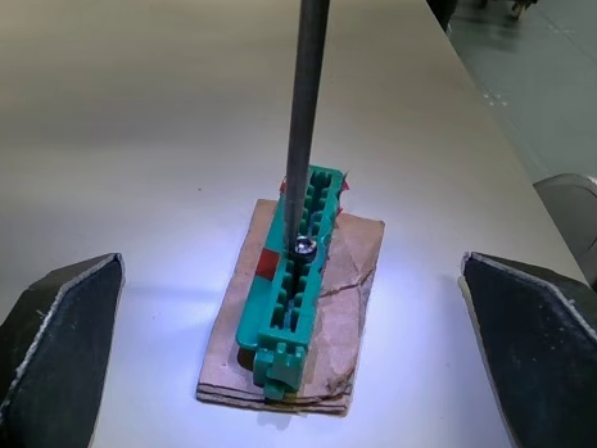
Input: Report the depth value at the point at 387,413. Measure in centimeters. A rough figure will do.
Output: about 9 cm
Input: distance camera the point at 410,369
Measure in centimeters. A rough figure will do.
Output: about 10 cm
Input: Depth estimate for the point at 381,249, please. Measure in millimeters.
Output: about 119 mm
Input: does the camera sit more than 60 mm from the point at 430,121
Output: yes
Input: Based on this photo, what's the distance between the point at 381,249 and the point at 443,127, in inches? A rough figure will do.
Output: about 2 in
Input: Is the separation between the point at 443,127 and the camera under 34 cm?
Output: yes
